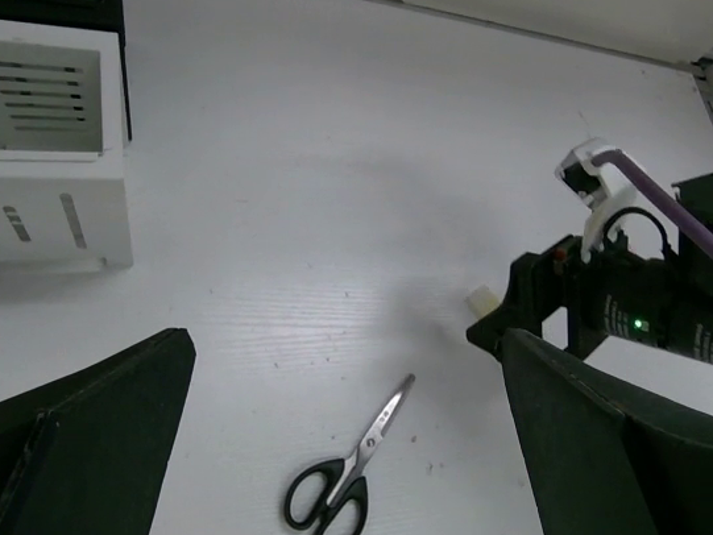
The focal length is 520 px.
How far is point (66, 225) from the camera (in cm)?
32.5
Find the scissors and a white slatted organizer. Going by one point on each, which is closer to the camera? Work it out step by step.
Scissors: pixel (345, 486), depth ≈ 39.6 cm
White slatted organizer: pixel (33, 179), depth ≈ 27.5 cm
Compare the depths: 27.5 < 39.6
Closer to the camera: white slatted organizer
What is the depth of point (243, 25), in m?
0.52
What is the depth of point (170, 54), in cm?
48.0
